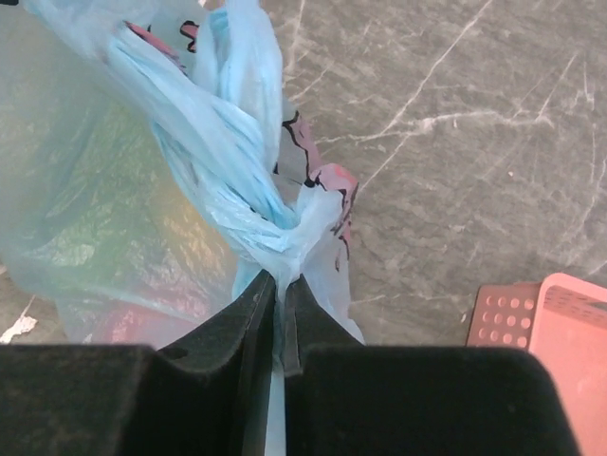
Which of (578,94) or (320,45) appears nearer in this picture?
(320,45)

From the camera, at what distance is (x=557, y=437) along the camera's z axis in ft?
0.097

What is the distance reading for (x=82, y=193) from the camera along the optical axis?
0.218m

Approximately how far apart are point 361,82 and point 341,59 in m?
0.028

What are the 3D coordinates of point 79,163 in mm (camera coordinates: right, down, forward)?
(-119, -34, 215)

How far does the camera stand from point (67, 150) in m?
0.211

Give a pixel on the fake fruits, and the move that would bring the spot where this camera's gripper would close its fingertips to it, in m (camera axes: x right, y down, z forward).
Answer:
(163, 229), offset (-0.068, -0.017, 0.072)

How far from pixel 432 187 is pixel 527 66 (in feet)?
0.591

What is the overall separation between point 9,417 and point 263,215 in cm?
11.4

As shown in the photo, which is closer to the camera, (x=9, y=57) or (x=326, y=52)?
(x=9, y=57)

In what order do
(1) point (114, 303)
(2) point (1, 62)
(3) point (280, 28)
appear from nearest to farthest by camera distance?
(2) point (1, 62), (1) point (114, 303), (3) point (280, 28)

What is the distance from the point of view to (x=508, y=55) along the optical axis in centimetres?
42.9

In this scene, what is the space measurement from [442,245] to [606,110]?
0.261m

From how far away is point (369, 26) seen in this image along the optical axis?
1.282 feet

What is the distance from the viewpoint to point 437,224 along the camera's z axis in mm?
389

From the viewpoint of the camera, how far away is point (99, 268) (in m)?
0.222

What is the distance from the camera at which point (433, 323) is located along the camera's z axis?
37.8cm

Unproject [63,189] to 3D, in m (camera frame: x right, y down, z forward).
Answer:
(-0.128, -0.020, 0.215)
